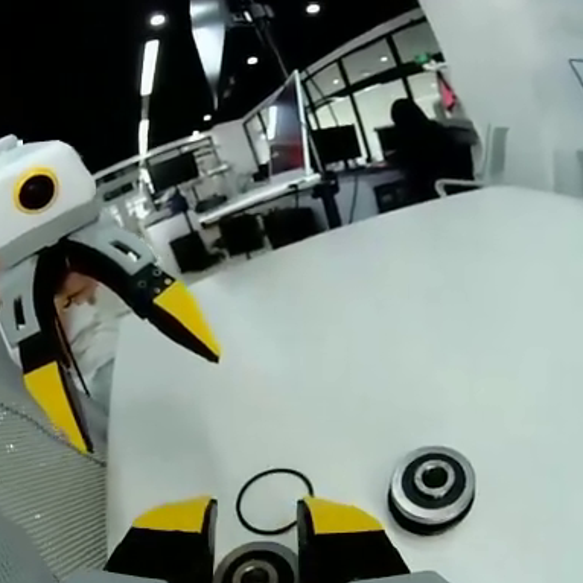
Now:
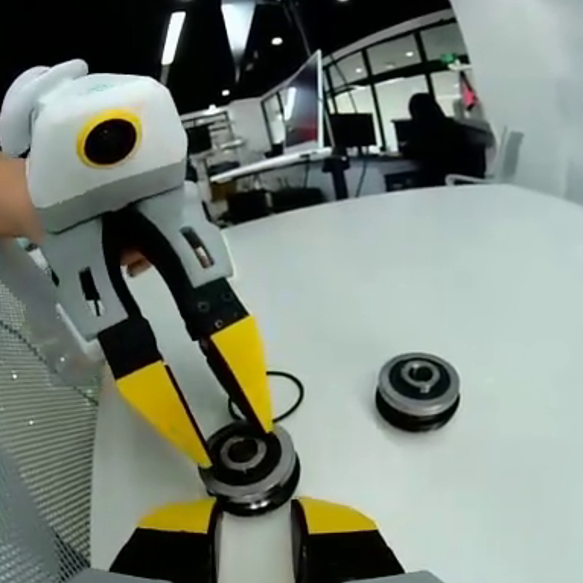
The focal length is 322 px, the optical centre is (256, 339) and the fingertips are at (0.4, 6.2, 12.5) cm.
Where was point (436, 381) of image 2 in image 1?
[450, 482]
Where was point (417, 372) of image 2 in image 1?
[431, 473]
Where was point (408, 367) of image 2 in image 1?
[422, 470]
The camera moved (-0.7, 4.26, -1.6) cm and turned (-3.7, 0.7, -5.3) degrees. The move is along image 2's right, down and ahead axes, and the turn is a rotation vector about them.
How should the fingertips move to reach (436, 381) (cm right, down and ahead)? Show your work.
Same point in image 1: (450, 482)
Lens distortion: too large to triangulate
Depth by eye ≈ 13.3 cm
Right of the camera ≈ 8.4 cm
Down from the camera ≈ 2.0 cm
From the fingertips = (right, down, depth) - fingertips = (8.4, 2.0, 13.3) - (0.4, 6.2, 12.5) = (8.0, -4.2, 0.8) cm
Between the fingers? no
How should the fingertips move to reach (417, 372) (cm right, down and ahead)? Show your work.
Same point in image 1: (431, 473)
Lens distortion: too large to triangulate
Depth by eye ≈ 14.4 cm
Right of the camera ≈ 7.9 cm
Down from the camera ≈ 1.6 cm
From the fingertips = (right, down, depth) - fingertips = (7.9, 1.6, 14.4) - (0.4, 6.2, 12.5) = (7.5, -4.6, 1.9) cm
Between the fingers? no
